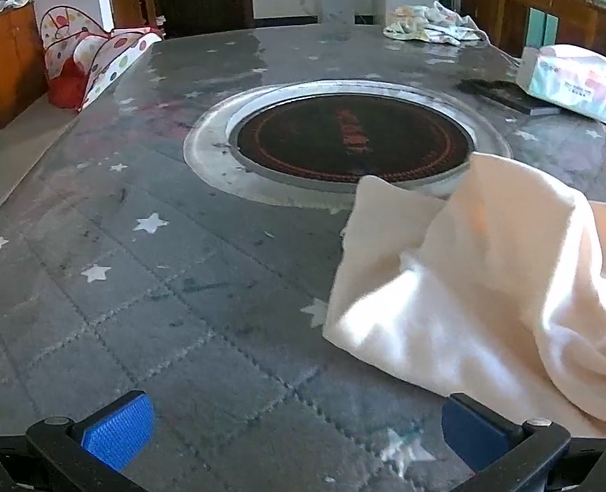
Of the grey star-patterned table seen at x=114, y=286 and the round black cooktop seen at x=350, y=138, the more remote from the camera is the round black cooktop.
Along the camera's viewing axis, the cream cloth seen at x=537, y=286 is 18.4 centimetres out.
The depth of point x=170, y=413 is 18.9 centimetres.
Between point x=51, y=136 and point x=87, y=284, the nearer to the camera turns out to be point x=87, y=284.
The range from the camera to point x=256, y=489 is 15.9 centimetres.
Point x=244, y=268 is at a depth of 26.8 centimetres.
